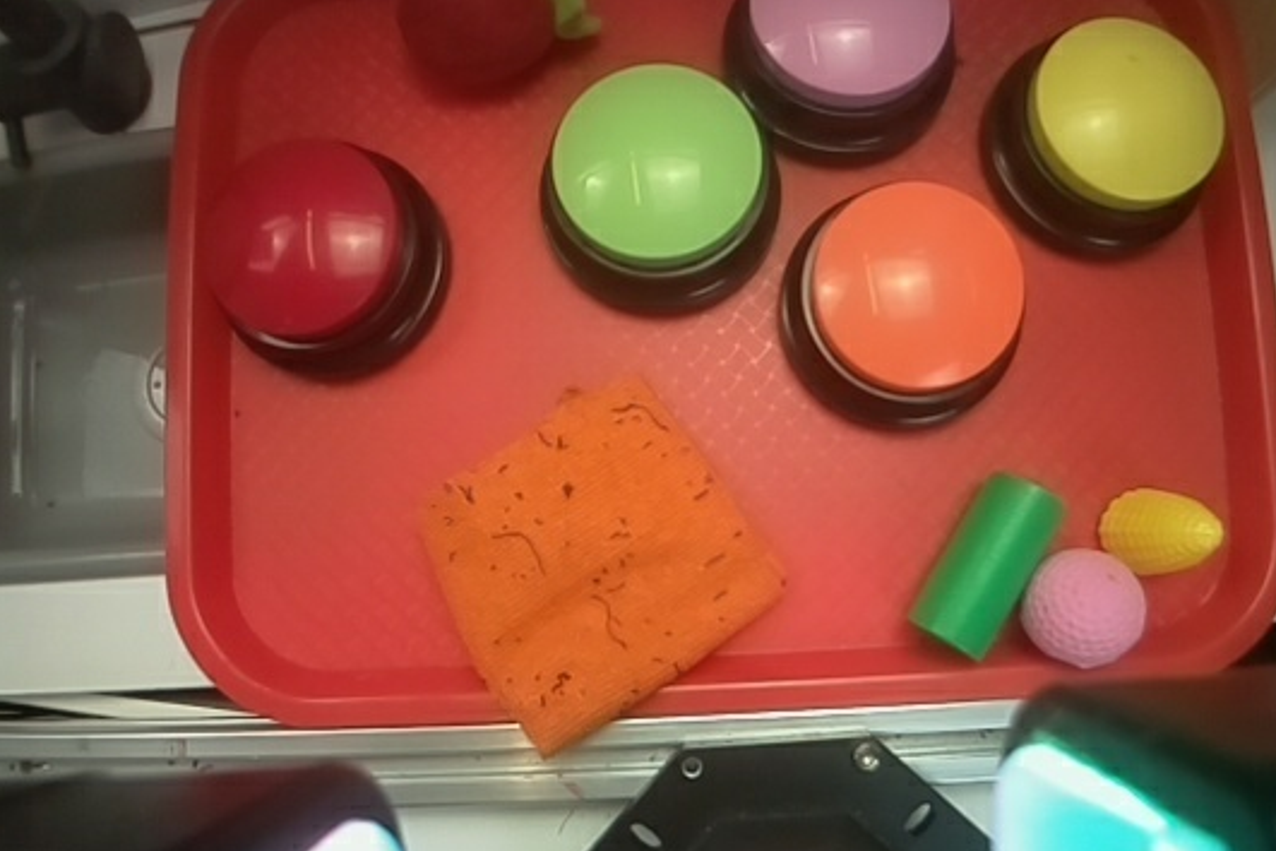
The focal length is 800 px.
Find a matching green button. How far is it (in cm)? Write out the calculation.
Location: (659, 174)
Endpoints: (568, 113), (754, 237)
Apparent size = sqrt((754 - 568)**2 + (237 - 113)**2) = 224 px
Real size ~ 7.5 cm
Depth = focal length * real size / apparent size = 800 * 7.5 / 224 = 26.8 cm
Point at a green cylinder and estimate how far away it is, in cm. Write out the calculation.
Location: (988, 563)
Endpoints: (943, 642), (1034, 483)
Apparent size = sqrt((1034 - 943)**2 + (642 - 483)**2) = 183 px
Real size ~ 6.2 cm
Depth = focal length * real size / apparent size = 800 * 6.2 / 183 = 27.1 cm
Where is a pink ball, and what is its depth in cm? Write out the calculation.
Location: (1087, 606)
Endpoints: (1031, 581), (1141, 636)
Apparent size = sqrt((1141 - 1031)**2 + (636 - 581)**2) = 123 px
Real size ~ 4.0 cm
Depth = focal length * real size / apparent size = 800 * 4.0 / 123 = 26.0 cm
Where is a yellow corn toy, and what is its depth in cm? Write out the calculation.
Location: (1161, 530)
Endpoints: (1115, 498), (1202, 563)
Apparent size = sqrt((1202 - 1115)**2 + (563 - 498)**2) = 109 px
Real size ~ 3.9 cm
Depth = focal length * real size / apparent size = 800 * 3.9 / 109 = 28.6 cm
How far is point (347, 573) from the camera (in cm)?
28.9
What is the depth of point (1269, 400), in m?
0.285
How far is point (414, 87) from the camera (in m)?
0.297
